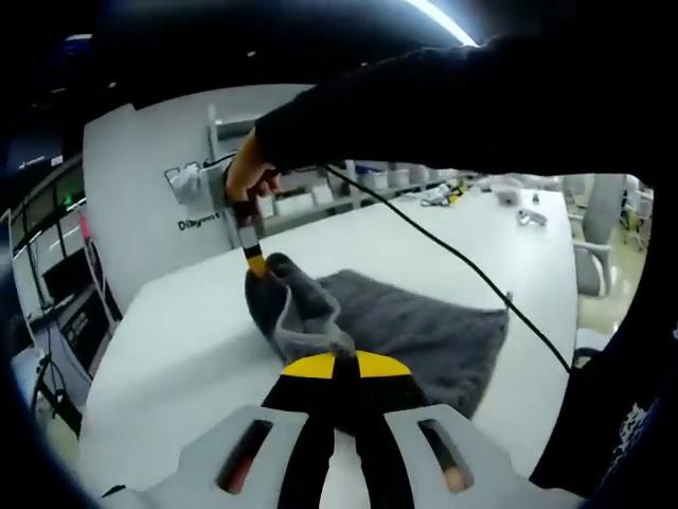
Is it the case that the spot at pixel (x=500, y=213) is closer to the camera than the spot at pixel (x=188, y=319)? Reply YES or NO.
NO.
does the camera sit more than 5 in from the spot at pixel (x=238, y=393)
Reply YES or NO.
YES.
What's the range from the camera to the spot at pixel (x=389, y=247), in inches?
25.8 in.
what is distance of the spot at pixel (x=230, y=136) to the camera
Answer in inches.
83.9 in.
